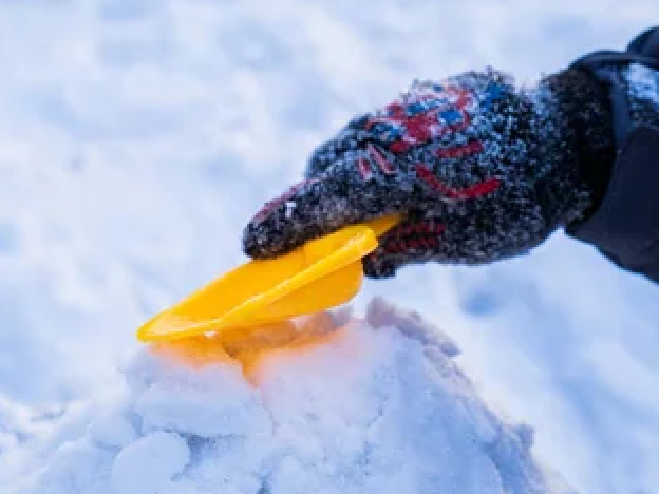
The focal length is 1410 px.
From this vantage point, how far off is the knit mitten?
64.8 cm
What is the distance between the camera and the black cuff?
66.4 cm
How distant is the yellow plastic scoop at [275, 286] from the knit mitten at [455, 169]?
10.3 cm
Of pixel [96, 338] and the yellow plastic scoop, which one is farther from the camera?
pixel [96, 338]
